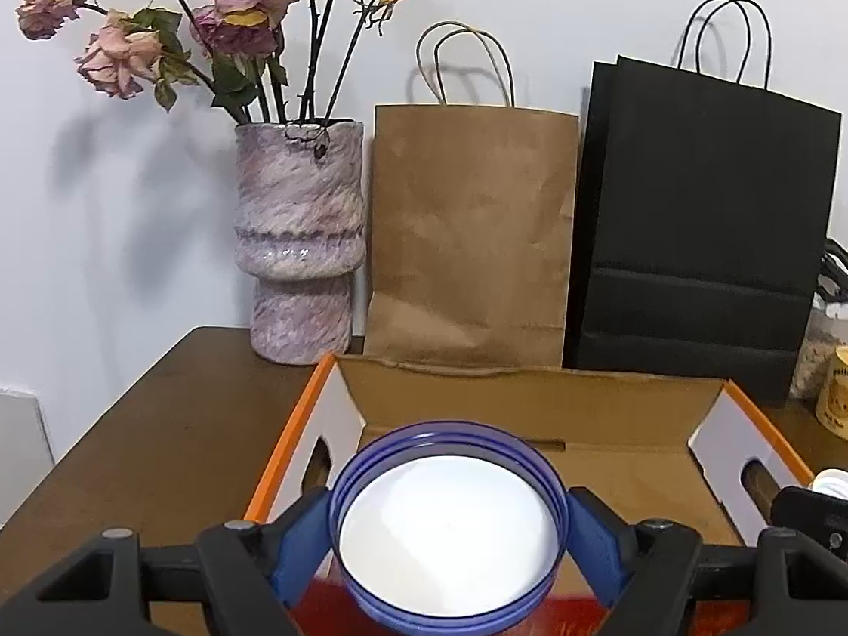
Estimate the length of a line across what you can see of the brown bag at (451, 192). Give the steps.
Physical size ≈ 20.3 cm
Edge pixels: (372, 187), (573, 202)
Size in pixels = √((573 − 372)² + (202 − 187)²) = 202 px
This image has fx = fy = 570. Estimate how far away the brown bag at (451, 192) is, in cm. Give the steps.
Distance from the camera = focal length × physical size ÷ size in pixels = 570 × 20.3 ÷ 202 = 57.3 cm
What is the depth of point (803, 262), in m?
0.49
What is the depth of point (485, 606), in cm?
12.9
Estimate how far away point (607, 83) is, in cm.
46.4
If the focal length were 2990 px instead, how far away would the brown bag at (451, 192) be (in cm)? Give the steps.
Distance from the camera = focal length × physical size ÷ size in pixels = 2990 × 20.3 ÷ 202 = 300.5 cm
